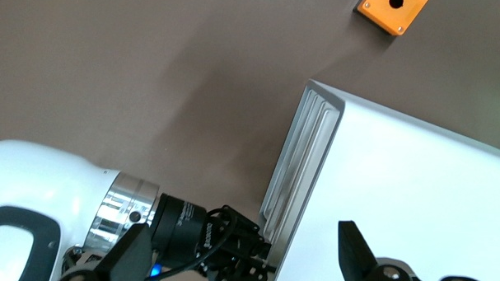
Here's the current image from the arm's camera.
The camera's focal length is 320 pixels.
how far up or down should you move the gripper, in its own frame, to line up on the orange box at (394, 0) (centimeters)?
up 19.0 cm
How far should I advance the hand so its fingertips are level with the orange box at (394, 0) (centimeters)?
34.3 cm
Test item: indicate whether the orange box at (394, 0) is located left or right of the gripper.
right
